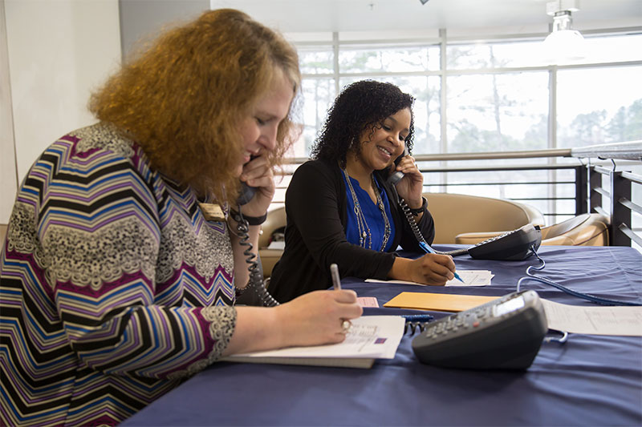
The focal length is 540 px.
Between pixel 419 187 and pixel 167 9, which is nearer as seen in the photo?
pixel 419 187

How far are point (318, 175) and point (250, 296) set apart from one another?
0.74 meters

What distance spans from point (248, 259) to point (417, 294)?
17.0 inches

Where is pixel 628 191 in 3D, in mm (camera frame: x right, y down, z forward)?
(1700, -120, 3004)

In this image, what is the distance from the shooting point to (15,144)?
275 centimetres

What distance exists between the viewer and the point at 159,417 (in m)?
0.68

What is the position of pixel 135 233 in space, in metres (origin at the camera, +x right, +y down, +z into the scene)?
(-0.28, 0.03, 0.81)

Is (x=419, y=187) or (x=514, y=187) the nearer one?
(x=419, y=187)

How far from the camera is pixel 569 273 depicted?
1.61m

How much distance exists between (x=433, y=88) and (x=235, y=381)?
8.43 metres

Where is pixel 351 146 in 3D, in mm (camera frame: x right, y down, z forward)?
(126, -276, 2225)

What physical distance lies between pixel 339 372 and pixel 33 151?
263 centimetres

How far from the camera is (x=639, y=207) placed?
254 centimetres

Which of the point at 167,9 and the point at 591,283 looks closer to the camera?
the point at 591,283

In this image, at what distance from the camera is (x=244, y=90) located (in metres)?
0.92

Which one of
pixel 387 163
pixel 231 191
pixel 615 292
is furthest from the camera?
pixel 387 163

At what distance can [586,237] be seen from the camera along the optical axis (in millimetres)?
2754

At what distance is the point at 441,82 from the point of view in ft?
28.2

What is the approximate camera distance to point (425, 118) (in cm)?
881

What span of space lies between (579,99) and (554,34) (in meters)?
4.03

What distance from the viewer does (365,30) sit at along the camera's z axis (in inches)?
341

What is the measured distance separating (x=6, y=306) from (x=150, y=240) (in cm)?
28

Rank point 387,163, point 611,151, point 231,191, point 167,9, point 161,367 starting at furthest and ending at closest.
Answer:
point 167,9
point 611,151
point 387,163
point 231,191
point 161,367
